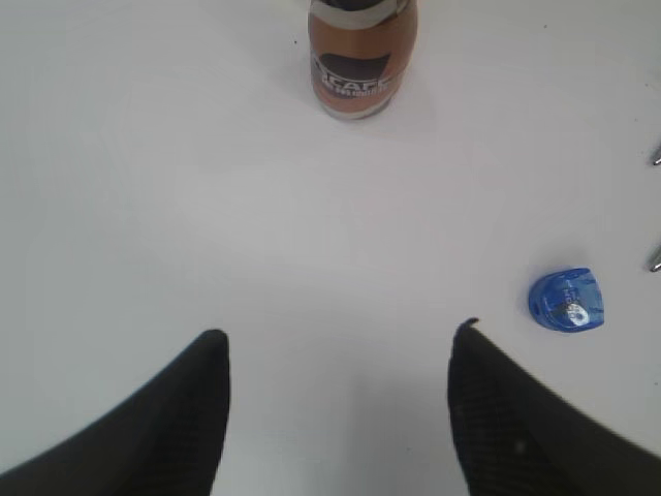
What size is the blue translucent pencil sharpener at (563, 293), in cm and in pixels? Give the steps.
True size ≈ 3.6 cm
Opposite edges: (559, 272), (572, 331)
Size in pixels = sqrt((572 - 559)^2 + (331 - 272)^2) = 60 px
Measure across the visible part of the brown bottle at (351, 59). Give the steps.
True size ≈ 5.1 cm
Opposite edges: (312, 59), (409, 59)
Size in pixels = 409 - 312 = 97 px
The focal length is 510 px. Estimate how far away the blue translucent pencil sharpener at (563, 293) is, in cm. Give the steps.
Distance from the camera = focal length * true size / size in pixels = 510 * 3.6 / 60 = 30.6 cm
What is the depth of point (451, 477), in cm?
31.4
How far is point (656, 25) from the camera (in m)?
0.344
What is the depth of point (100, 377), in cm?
31.8
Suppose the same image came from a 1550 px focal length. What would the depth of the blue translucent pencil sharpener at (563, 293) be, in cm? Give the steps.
Distance from the camera = focal length * true size / size in pixels = 1550 * 3.6 / 60 = 93.0 cm
